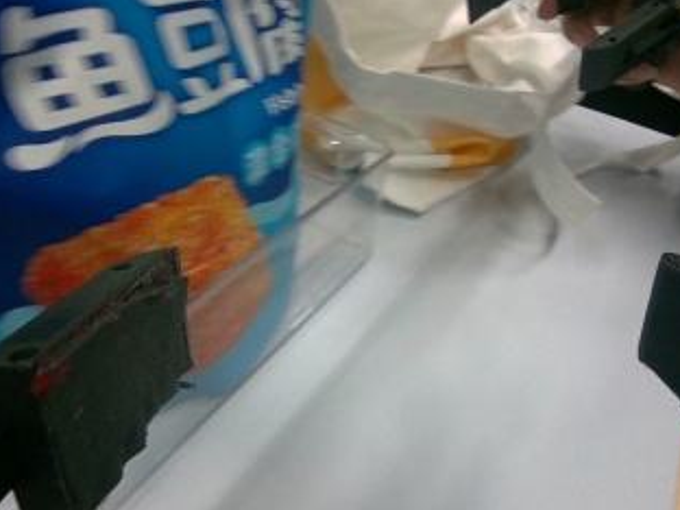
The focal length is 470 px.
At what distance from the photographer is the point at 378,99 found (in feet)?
0.958

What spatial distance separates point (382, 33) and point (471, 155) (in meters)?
0.157

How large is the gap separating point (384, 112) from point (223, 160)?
162 millimetres

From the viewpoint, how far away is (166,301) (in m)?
0.084

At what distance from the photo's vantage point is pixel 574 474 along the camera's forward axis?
8.23 inches

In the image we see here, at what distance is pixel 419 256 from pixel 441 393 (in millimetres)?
101

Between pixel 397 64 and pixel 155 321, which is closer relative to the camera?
pixel 155 321

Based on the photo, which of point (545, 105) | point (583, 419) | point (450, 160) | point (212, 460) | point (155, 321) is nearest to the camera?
point (155, 321)

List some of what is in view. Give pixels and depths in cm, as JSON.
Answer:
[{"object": "pouch", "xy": [114, 144], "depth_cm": 14.0}]

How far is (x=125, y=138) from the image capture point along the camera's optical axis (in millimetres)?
142

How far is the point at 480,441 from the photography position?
21.8 centimetres

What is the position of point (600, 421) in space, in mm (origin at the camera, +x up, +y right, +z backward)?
(-84, 131, -229)

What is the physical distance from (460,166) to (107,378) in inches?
11.92

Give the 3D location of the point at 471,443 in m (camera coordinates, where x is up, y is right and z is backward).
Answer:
(-0.088, 0.062, -0.217)

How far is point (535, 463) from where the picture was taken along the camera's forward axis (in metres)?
0.212

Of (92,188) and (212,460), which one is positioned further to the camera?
(212,460)

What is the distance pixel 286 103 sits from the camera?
193mm

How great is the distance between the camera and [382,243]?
0.317m
